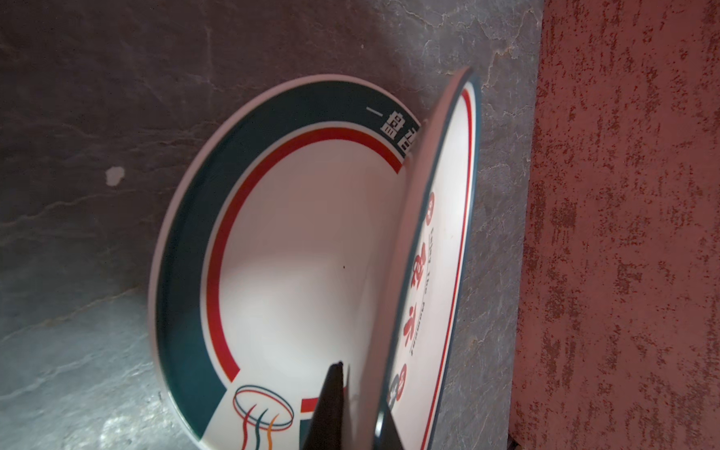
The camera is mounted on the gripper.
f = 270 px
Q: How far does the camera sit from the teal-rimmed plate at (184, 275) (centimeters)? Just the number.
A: 10.9
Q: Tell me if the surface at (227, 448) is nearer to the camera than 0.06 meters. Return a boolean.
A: false
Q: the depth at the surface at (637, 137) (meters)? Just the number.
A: 0.370
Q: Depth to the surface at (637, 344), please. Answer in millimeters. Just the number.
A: 385
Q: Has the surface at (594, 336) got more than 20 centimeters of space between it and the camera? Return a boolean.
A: true
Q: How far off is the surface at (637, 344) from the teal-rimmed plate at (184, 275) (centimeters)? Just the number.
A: 54.1
